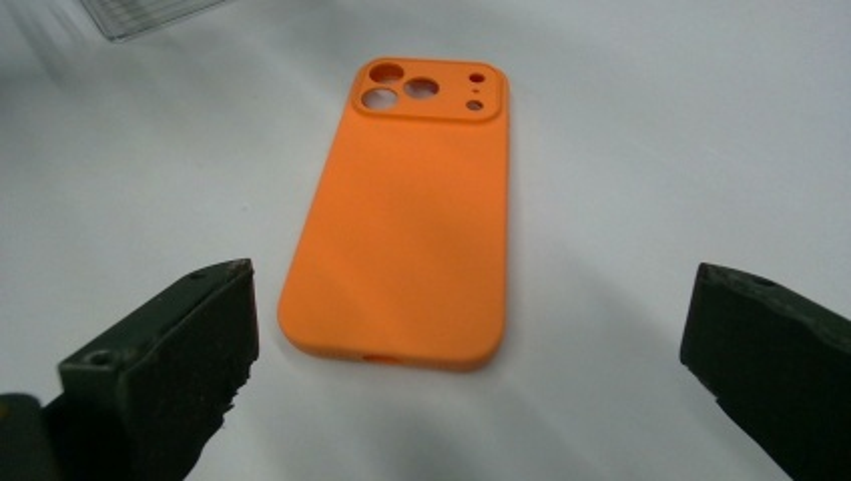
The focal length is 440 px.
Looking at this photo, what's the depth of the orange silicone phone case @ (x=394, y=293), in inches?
About 5.7 in
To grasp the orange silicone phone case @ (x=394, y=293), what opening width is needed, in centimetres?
About 7.3 cm
